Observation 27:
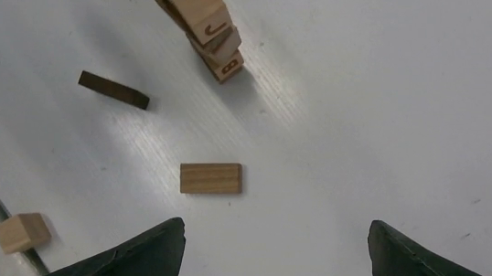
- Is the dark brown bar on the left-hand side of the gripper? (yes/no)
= Yes.
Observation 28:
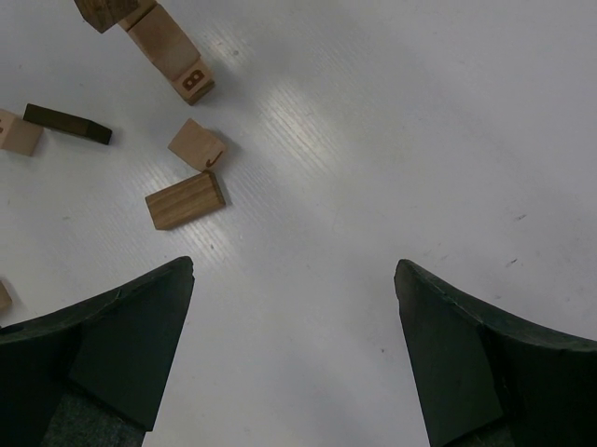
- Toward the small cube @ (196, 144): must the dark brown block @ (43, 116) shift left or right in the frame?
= right
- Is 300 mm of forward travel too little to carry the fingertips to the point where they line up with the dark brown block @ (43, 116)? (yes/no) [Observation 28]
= No.
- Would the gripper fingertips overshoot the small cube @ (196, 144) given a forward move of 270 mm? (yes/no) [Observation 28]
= Yes.
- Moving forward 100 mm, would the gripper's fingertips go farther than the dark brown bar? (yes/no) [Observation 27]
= No.
